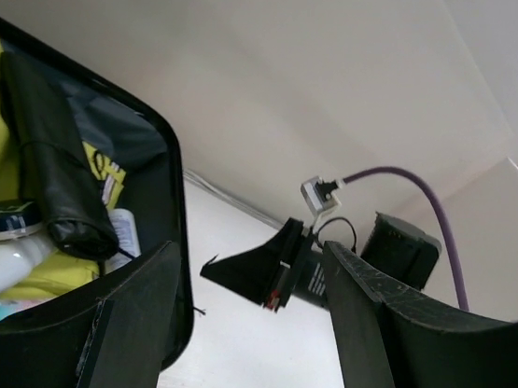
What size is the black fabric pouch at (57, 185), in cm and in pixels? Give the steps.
True size ~ 24.7 cm
Edge pixels: (7, 52), (85, 259)
Size in the image = sqrt((85 - 7)**2 + (259 - 52)**2) = 221 px
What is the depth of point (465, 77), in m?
0.72
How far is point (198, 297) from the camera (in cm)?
59.1
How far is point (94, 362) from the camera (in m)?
0.08
